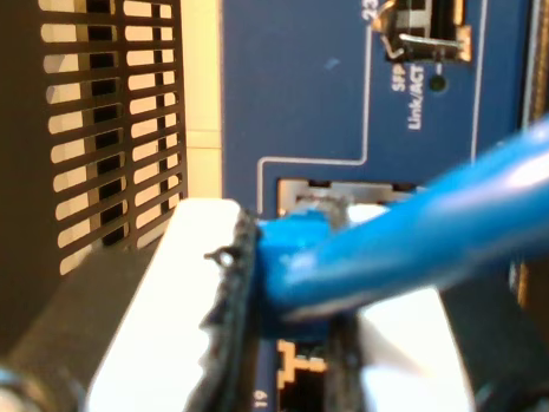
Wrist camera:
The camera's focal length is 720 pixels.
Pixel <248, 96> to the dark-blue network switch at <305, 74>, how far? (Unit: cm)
About 0.9 cm, straight-line.
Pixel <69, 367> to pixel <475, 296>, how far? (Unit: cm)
About 4.6 cm, straight-line.
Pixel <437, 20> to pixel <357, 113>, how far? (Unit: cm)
About 1.7 cm, straight-line.
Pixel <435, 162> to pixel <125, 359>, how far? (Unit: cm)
About 5.3 cm, straight-line.
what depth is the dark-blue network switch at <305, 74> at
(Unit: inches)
I'd say 4.1 in.
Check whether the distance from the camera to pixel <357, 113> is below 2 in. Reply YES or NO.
NO
